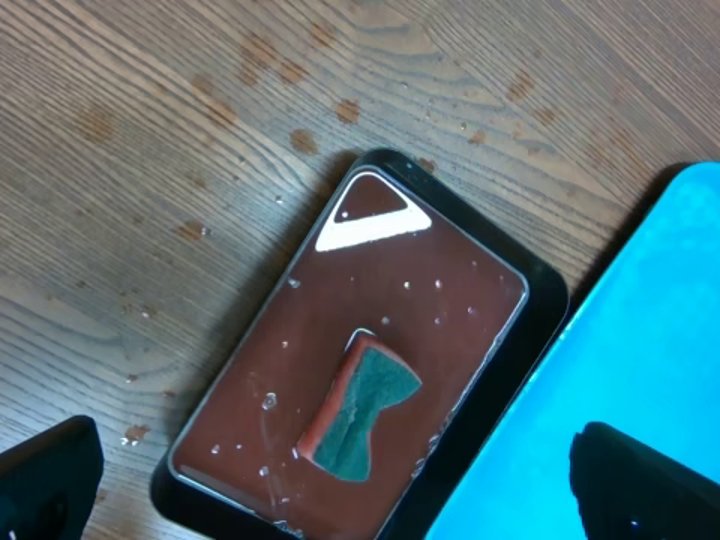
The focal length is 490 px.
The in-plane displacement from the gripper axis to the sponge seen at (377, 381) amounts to 2.8 centimeters right and 15.1 centimeters down.
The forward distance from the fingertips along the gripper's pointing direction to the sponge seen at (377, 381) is 20.6 centimeters.
